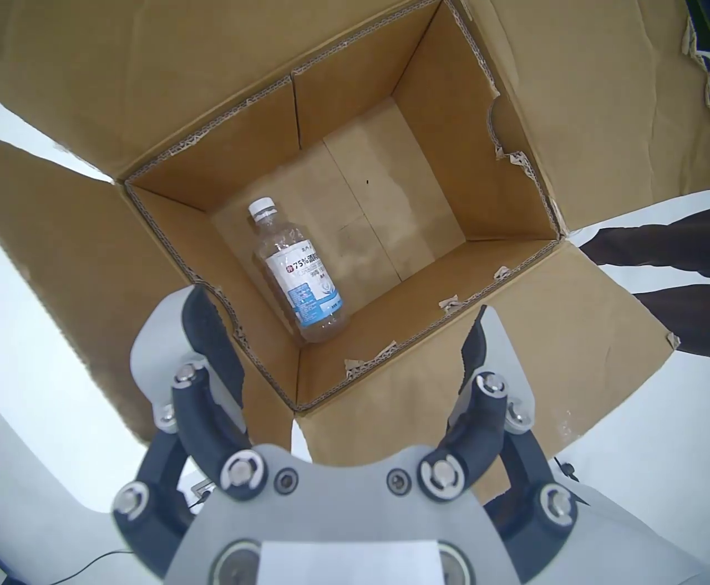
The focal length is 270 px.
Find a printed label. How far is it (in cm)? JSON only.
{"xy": [297, 267], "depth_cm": 29.9}
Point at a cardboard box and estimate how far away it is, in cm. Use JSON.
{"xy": [361, 114], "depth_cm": 34.0}
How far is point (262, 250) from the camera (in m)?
0.299
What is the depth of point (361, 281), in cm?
37.7
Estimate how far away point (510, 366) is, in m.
0.093
